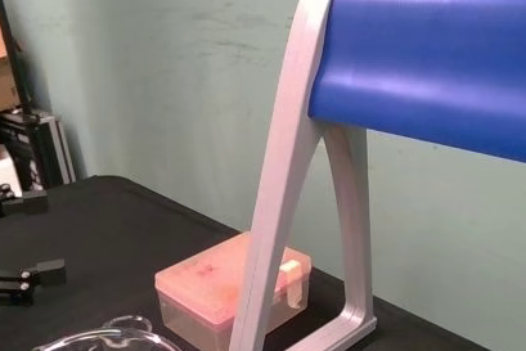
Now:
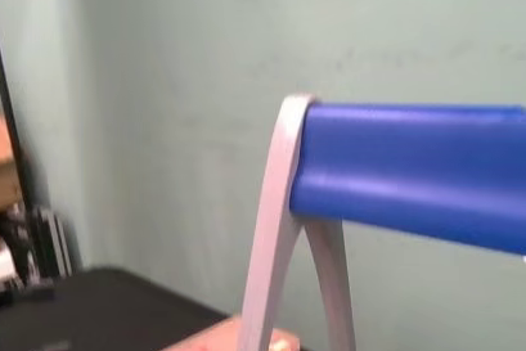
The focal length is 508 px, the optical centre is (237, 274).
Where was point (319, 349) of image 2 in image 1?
[331, 270]
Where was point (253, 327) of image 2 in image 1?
[263, 247]
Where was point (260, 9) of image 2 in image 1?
out of view
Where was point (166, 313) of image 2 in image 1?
[171, 227]
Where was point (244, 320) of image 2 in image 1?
[254, 238]
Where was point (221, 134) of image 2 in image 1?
[232, 31]
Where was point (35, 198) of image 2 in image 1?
[35, 101]
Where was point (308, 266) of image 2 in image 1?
[321, 180]
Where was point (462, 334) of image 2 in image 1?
[480, 256]
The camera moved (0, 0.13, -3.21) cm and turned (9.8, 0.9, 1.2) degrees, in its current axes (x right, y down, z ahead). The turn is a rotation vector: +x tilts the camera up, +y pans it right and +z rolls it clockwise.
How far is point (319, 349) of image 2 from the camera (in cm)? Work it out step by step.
Match in image 1: (331, 270)
Lens distortion: small
With the camera's turn undone = (331, 270) rotated by (-9.8, -0.9, -1.2) degrees = (325, 356)
Parallax in y = 356 - 349 = 7 px, too small to triangulate
Estimated depth ~ 93.9 cm
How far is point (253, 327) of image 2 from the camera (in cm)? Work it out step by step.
Match in image 1: (263, 247)
Lens distortion: small
With the camera's turn undone = (263, 247) rotated by (-9.8, -0.9, -1.2) degrees = (255, 334)
Parallax in y = 334 - 327 = 7 px, too small to triangulate
Estimated depth ~ 34.4 cm
